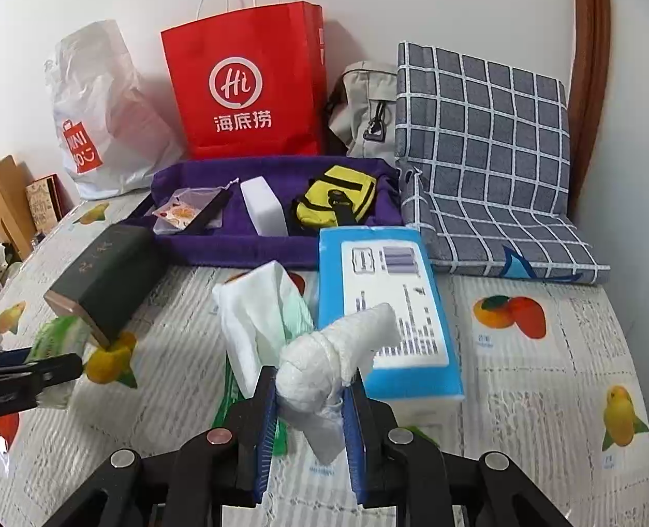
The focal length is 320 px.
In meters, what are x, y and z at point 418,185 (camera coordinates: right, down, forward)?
(0.110, -0.092, 0.356)

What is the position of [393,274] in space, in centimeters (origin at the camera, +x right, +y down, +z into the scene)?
(5.1, 0.8, 23.2)

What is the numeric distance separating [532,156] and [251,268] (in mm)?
400

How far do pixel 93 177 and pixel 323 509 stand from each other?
0.594m

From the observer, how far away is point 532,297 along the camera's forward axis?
0.285 metres

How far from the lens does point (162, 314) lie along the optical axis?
0.288 metres

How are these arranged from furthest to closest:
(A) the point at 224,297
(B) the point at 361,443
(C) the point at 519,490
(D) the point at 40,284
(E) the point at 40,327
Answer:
(D) the point at 40,284, (E) the point at 40,327, (A) the point at 224,297, (B) the point at 361,443, (C) the point at 519,490

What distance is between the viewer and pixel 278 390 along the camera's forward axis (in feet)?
0.328

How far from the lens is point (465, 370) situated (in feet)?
0.756

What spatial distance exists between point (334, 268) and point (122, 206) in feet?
1.412

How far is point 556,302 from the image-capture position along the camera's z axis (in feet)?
0.913

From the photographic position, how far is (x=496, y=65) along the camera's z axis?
33.9 cm

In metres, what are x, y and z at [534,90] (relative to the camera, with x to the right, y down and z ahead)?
(0.302, -0.257, 0.335)

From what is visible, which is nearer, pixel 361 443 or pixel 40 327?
pixel 361 443

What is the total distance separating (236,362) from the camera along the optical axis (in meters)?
0.207

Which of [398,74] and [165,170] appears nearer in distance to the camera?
[398,74]

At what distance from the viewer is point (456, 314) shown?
273 millimetres

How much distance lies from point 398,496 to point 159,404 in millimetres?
225

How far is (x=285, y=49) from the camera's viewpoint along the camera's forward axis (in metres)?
0.374

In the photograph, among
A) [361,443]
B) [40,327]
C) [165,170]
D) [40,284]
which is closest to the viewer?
[361,443]

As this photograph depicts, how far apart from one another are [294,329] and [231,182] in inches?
12.99

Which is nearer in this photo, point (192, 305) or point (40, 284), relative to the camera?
point (192, 305)

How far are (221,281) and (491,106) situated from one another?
0.404 metres
